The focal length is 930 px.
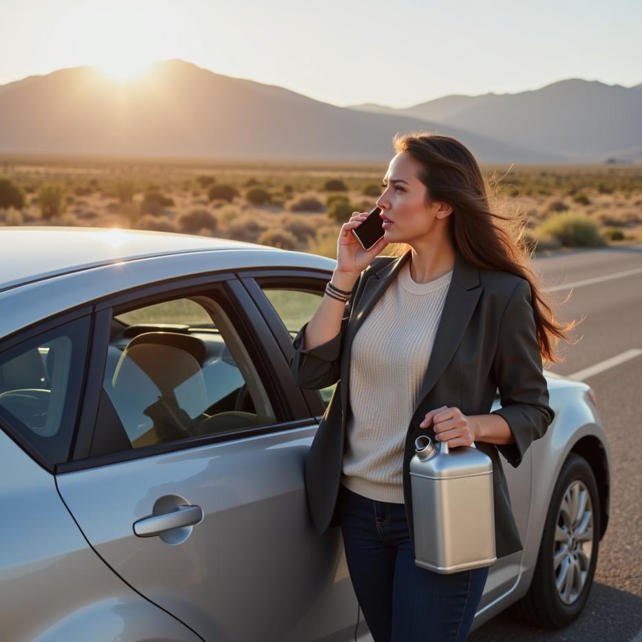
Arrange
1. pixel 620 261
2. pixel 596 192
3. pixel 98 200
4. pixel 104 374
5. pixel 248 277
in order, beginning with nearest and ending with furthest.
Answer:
pixel 104 374 → pixel 248 277 → pixel 620 261 → pixel 98 200 → pixel 596 192

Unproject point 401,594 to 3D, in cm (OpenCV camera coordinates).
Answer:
(21, 70, 239)

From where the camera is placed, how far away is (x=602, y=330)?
11.1 m

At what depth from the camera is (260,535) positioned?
7.83 feet

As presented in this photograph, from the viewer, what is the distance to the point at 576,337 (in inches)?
419

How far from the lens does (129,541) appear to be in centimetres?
203

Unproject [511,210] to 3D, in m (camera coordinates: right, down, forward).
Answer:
(0.56, -0.32, 2.73)

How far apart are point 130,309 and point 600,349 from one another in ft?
27.7

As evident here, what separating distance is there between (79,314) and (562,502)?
225cm

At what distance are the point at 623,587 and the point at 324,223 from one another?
29788 millimetres

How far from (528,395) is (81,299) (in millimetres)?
1187

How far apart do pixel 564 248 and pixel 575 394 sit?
20598 mm

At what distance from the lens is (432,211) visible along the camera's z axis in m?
2.53

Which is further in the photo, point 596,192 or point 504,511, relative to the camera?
point 596,192

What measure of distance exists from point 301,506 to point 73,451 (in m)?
0.74

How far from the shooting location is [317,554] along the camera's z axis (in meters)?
2.60

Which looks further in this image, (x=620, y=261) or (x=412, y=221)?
(x=620, y=261)

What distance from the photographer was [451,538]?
7.09 ft

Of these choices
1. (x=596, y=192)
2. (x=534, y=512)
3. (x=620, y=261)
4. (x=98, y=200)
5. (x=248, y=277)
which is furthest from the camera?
(x=596, y=192)

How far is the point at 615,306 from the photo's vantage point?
13.1 meters

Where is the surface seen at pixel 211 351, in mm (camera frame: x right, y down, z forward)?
(-369, 102, 3118)

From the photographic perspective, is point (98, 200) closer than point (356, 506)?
No

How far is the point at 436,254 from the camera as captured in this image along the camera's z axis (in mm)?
2593
